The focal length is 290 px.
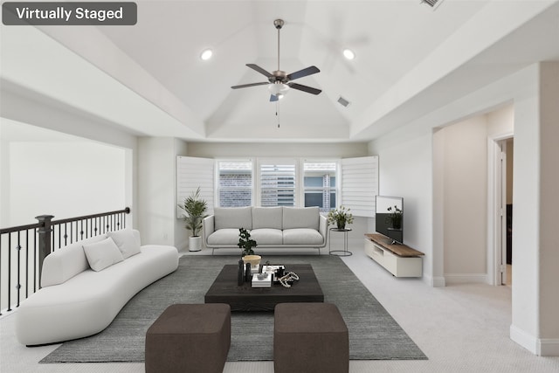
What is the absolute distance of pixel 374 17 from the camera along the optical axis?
9.68 feet

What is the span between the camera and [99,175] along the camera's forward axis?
243 inches

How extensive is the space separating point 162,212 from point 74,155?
2270mm

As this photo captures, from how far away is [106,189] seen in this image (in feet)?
20.2

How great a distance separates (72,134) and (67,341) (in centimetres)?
284

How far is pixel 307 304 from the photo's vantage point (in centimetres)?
257

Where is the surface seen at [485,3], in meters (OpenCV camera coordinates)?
(1.51, -1.34, 2.11)

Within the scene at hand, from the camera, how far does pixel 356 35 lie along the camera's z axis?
3.33 meters

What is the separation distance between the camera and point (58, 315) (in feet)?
8.43

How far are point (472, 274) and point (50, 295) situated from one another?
5266 millimetres

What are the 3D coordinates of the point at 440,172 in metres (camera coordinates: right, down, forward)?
(2.29, -0.20, 4.09)

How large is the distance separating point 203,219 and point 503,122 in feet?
16.9

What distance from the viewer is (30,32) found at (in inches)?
75.9

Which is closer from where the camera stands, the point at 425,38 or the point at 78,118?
the point at 425,38

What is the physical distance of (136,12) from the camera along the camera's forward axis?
257 centimetres

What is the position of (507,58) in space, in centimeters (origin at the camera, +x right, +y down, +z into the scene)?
(183, -104, 232)

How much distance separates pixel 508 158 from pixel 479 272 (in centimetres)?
269

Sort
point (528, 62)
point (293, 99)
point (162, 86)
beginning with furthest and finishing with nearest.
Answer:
point (293, 99), point (162, 86), point (528, 62)

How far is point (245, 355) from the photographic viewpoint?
2404mm

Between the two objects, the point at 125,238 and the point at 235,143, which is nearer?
the point at 125,238

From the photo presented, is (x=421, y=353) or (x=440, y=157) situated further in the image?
(x=440, y=157)

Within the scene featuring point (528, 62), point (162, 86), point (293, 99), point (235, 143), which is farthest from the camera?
point (235, 143)

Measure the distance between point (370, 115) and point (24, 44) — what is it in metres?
4.38
